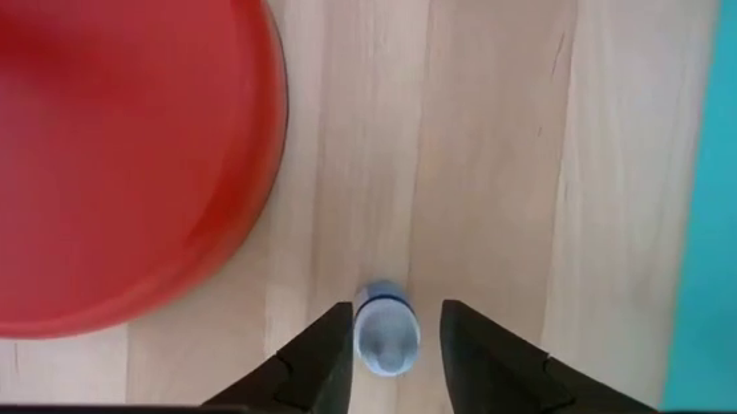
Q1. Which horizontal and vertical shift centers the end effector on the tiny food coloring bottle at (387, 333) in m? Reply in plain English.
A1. 0.004 m to the left and 0.004 m down.

